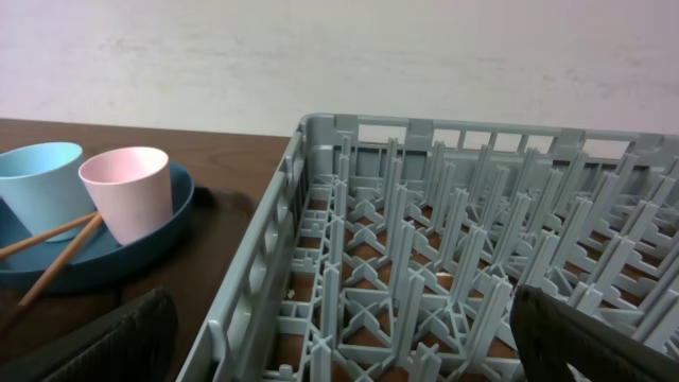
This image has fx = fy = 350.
Give your best guess for how wide the pink cup at (135, 163) is. Tell me briefly.
About 69 millimetres, judging by the image.

Report the depth value at the blue plate at (104, 261). Tell me briefly.
Approximately 279 millimetres.

what is distance of the pink cup at (135, 163) to the camera
Tell me briefly.
About 343 millimetres from the camera.

